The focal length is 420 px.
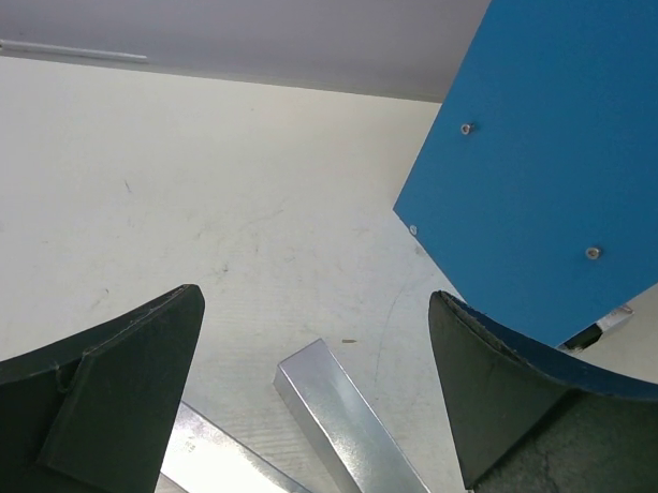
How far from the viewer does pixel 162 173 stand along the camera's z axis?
42.2 cm

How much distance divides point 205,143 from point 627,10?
37.6cm

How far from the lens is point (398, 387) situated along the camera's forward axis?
0.34m

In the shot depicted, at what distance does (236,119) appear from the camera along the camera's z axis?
49.1 cm

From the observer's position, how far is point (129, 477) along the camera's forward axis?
0.10 m

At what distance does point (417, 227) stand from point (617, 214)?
0.628ft

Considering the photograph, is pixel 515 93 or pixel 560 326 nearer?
pixel 515 93

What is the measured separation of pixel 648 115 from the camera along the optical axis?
0.740 ft

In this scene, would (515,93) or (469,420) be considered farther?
(515,93)

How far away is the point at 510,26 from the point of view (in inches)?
10.86

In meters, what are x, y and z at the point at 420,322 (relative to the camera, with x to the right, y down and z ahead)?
(0.082, 0.068, 0.377)

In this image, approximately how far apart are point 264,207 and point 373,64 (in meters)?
0.31

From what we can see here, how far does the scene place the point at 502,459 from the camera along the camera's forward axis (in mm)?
87

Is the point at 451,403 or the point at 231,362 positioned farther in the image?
the point at 231,362

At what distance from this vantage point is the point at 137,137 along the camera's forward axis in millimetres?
444

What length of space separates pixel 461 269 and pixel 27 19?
0.57 meters

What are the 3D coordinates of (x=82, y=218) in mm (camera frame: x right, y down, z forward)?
(-220, -25, 373)
